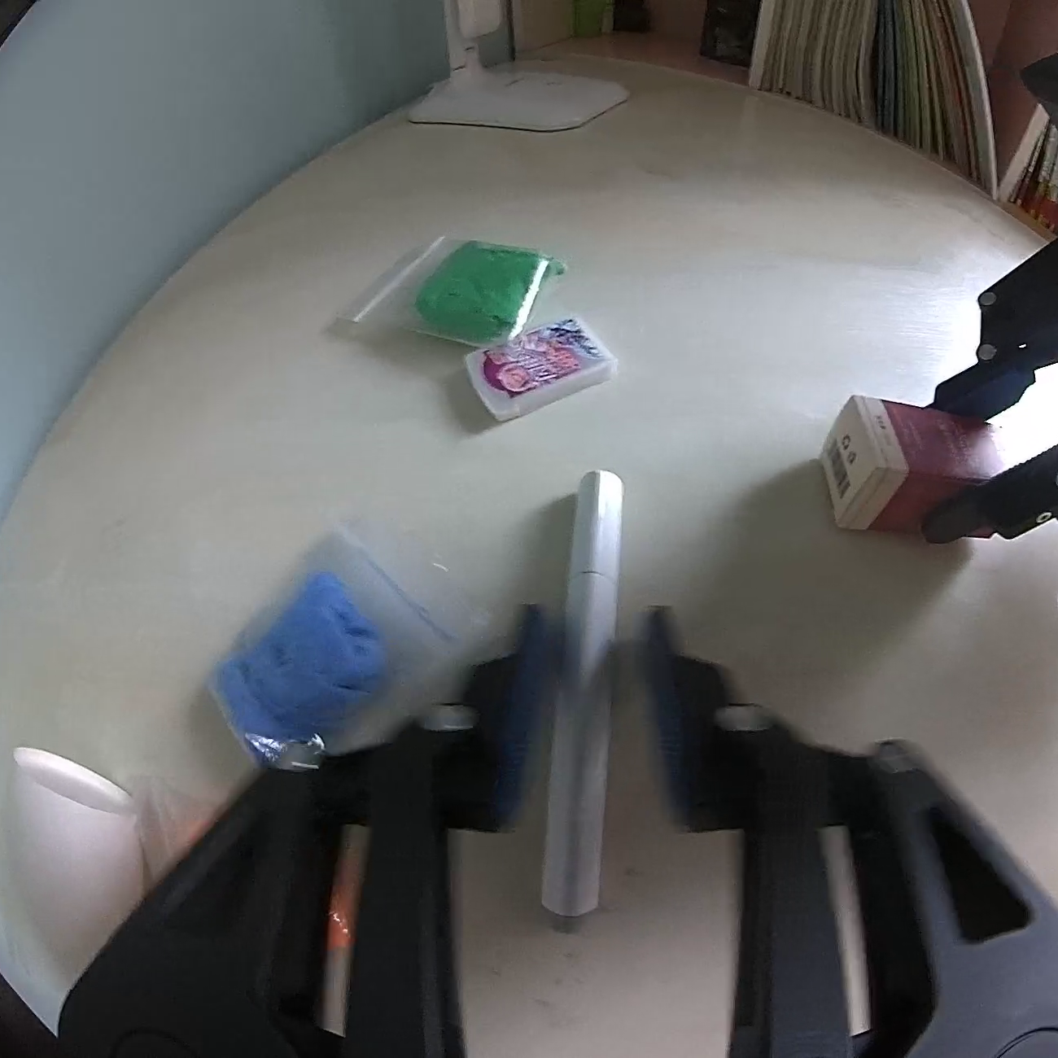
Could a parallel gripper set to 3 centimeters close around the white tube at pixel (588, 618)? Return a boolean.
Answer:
true
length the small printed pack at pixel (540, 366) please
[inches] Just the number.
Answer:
1.8
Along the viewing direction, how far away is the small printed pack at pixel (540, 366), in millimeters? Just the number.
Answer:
158
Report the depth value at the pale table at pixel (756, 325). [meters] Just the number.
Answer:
0.177
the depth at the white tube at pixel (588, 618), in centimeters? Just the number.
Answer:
12.0
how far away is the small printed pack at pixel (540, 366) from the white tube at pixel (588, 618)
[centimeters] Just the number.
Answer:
8.4
